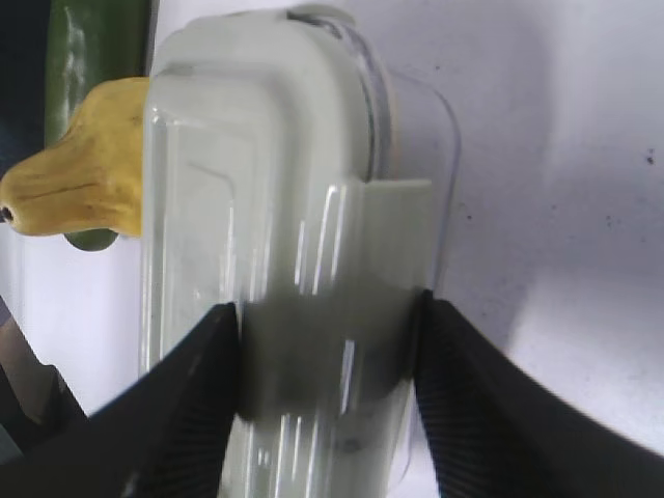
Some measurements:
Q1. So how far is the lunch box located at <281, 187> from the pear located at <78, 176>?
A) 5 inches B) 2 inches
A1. A

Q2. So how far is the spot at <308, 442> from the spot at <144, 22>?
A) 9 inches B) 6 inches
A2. A

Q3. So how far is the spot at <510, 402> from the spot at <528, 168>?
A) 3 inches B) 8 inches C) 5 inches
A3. A

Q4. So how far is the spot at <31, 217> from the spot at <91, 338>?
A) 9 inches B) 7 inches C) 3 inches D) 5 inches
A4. A

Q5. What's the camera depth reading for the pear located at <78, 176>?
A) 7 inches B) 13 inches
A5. A

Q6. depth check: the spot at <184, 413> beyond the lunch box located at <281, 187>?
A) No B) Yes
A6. A

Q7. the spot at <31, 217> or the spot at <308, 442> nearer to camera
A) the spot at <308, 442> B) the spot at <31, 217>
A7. A

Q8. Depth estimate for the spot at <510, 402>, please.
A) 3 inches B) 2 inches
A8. A

